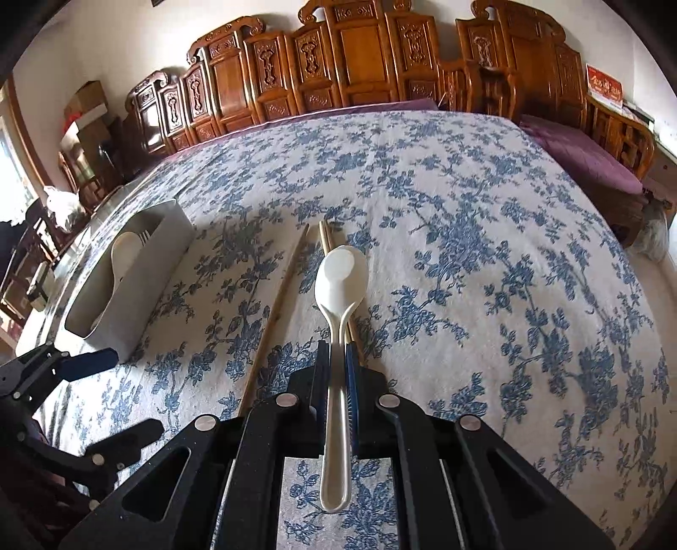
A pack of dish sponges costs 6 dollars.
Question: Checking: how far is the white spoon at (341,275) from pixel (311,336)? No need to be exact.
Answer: It comes to 6 cm.

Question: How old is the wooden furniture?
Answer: I can't tell its age from the photo.

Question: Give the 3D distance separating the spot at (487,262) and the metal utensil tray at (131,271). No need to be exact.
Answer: Around 33 cm, point to point.

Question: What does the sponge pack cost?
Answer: 6 dollars

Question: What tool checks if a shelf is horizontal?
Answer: A spirit level

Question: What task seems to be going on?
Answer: The gripper seems to be sorting utensils into a tray.

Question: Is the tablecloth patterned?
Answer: Yes, it is.

